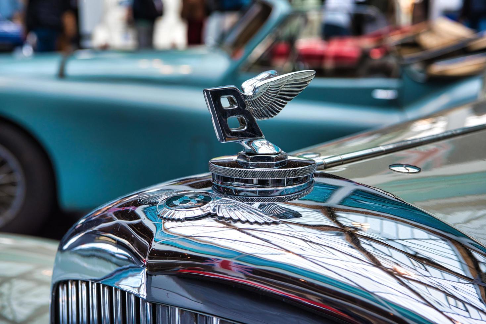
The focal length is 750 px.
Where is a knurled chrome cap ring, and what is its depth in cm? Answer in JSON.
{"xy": [255, 173], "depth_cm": 52.1}
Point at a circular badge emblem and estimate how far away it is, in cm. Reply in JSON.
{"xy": [187, 201], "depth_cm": 53.0}
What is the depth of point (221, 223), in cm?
50.2
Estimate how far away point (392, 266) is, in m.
0.462
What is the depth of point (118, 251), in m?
0.516
